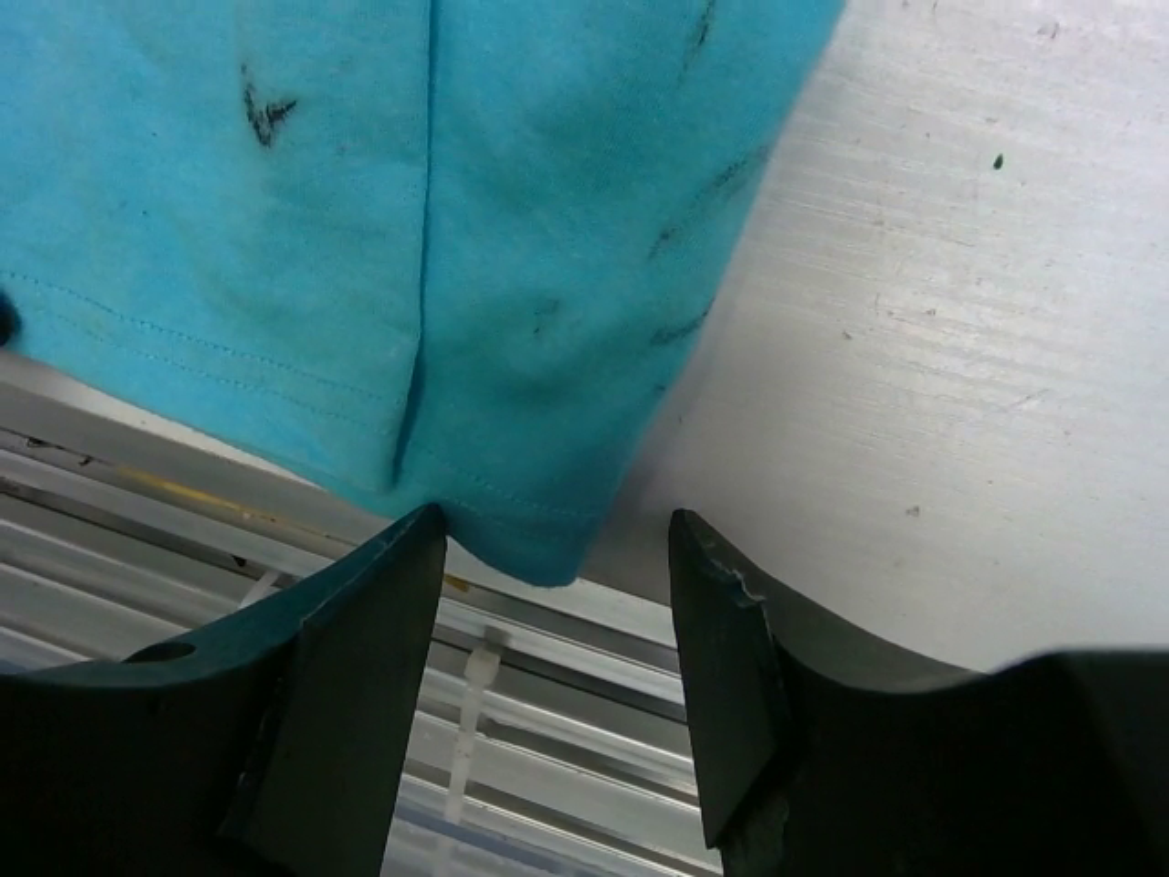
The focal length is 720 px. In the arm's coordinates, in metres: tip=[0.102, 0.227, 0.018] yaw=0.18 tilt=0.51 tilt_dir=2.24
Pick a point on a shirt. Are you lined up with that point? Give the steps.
Shirt: at (366, 220)
Going straight down, the gripper lands at: (555, 528)
Offset right in the picture ≈ -0.034 m
Offset up in the picture ≈ 0.061 m
Picture right, in the arm's axes = (cos(yaw), sin(yaw)) = (cos(0.18), sin(0.18)) = (0.984, 0.179)
Picture up, in the arm's axes = (-sin(yaw), cos(yaw)) = (-0.179, 0.984)
Move = offset right · picture right + offset up · picture up = -0.034 · (0.984, 0.179) + 0.061 · (-0.179, 0.984) = (-0.044, 0.054) m
Target = tip + move = (0.102, 0.227) + (-0.044, 0.054) = (0.058, 0.281) m
Length of the move = √((-0.044)² + 0.054²) = 0.070 m
Lined up (within 0.02 m)? 0.070 ≥ 0.02, so no
